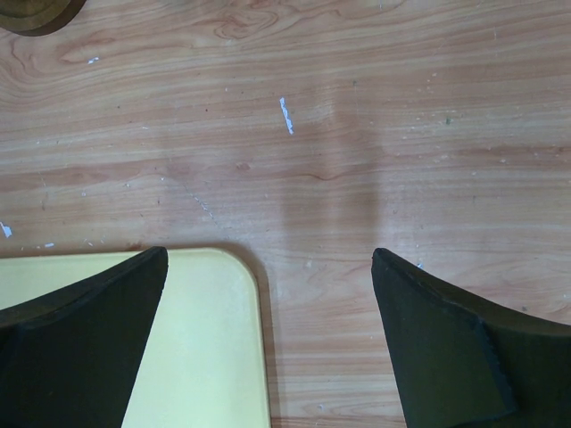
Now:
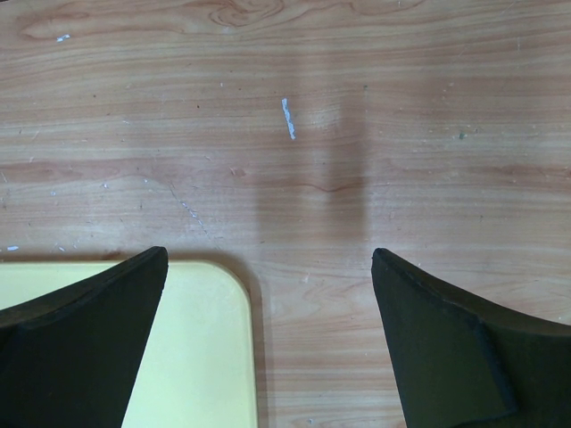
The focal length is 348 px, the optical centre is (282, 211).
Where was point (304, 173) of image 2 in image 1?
[303, 164]
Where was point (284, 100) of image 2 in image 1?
[281, 99]
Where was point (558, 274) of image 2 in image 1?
[558, 250]
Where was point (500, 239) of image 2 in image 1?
[495, 218]
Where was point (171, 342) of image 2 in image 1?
[187, 329]
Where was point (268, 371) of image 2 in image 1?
[278, 356]
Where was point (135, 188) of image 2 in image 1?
[153, 186]
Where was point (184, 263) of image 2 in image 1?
[197, 251]
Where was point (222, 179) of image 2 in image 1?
[229, 174]
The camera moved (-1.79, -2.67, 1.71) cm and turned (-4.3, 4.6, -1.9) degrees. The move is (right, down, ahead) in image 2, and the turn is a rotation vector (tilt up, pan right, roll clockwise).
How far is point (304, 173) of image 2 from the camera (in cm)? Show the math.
Same point in image 1: (303, 164)
Lens distortion: small
With the camera's turn undone = (303, 164) rotated by (4.3, -4.6, 1.9) degrees = (277, 137)
Shift in y = 137 − 173 = -36 px
Pixels from centre = 137 − 211 = -74 px
Depth = (focal length × move down − pixels from centre × move ahead) ÷ shift = (348 × (-2.67) − (-74) × 1.71) ÷ (-36) = (-929.16 − (-126.54)) ÷ (-36) = -802.62 ÷ (-36) = 22.3 cm
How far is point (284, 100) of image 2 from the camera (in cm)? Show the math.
Same point in image 1: (281, 99)
Lens distortion: small
With the camera's turn undone = (281, 99) rotated by (4.3, -4.6, 1.9) degrees = (257, 69)
Shift in y = 69 − 100 = -31 px
Pixels from centre = 69 − 211 = -142 px
Depth = (focal length × move down − pixels from centre × move ahead) ÷ shift = (348 × (-2.67) − (-142) × 1.71) ÷ (-31) = (-929.16 − (-242.82)) ÷ (-31) = -686.34 ÷ (-31) = 22.1 cm
